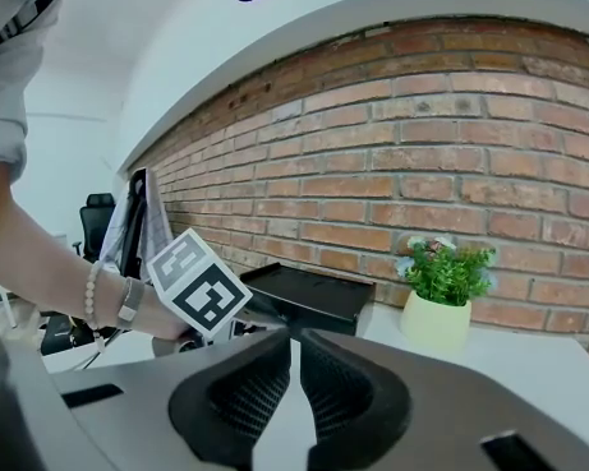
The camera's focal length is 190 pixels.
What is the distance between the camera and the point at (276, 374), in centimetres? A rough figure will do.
9 centimeters
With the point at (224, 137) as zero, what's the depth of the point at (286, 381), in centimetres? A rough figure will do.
-60 centimeters
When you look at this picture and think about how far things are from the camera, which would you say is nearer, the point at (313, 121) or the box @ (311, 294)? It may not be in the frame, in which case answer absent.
The box @ (311, 294)
